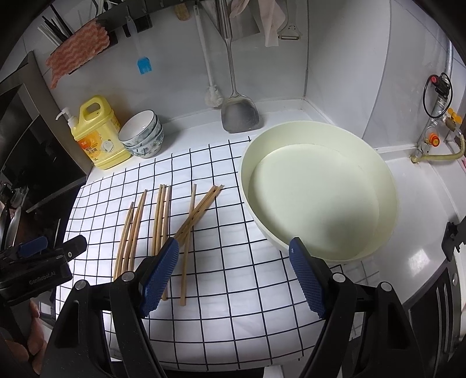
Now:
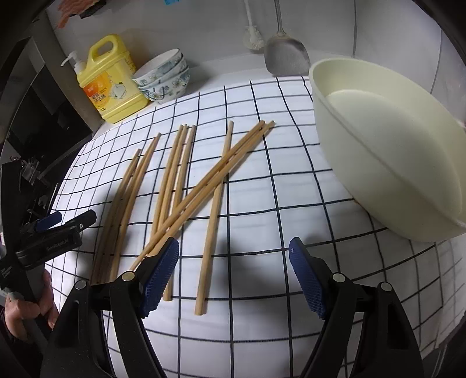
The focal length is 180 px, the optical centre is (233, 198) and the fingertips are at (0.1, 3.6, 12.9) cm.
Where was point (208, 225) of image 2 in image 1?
[183, 257]
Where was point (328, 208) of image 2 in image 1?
[251, 245]
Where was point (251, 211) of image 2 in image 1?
[207, 248]
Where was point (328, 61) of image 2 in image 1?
[265, 132]
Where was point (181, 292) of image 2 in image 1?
[172, 295]
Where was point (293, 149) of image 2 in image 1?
[234, 207]
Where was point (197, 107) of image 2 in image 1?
[171, 168]
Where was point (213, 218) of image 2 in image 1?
[186, 253]
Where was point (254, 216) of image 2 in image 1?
[209, 251]
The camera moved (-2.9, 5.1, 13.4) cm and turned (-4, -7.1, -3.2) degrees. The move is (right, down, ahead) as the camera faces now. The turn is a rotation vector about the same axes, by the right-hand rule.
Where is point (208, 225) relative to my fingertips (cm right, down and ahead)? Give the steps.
In image 1: (183, 257)
Lens distortion: too large to triangulate
Estimated depth ≈ 16.9 cm
Right of the camera = (x − centre x) × depth ÷ focal length = (208 − 233) × 16.9 ÷ 180 = -2.3 cm
Down from the camera = (y − centre y) × depth ÷ focal length = (225 − 198) × 16.9 ÷ 180 = 2.5 cm
From the fingertips = (right, down, depth) − fingertips = (-2.3, 2.5, 16.9) − (0.1, 3.6, 12.9) = (-2.4, -1.1, 4.0) cm
Would closing now pinch that exact spot? no
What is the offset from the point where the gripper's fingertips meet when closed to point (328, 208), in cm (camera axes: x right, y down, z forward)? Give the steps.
In image 1: (251, 245)
Lens distortion: too large to triangulate
Estimated depth ≈ 15.6 cm
Right of the camera ≈ 9.2 cm
Down from the camera ≈ 1.0 cm
From the fingertips = (right, down, depth) − fingertips = (9.2, 1.0, 15.6) − (0.1, 3.6, 12.9) = (9.1, -2.6, 2.7) cm
Would closing now pinch that exact spot? no
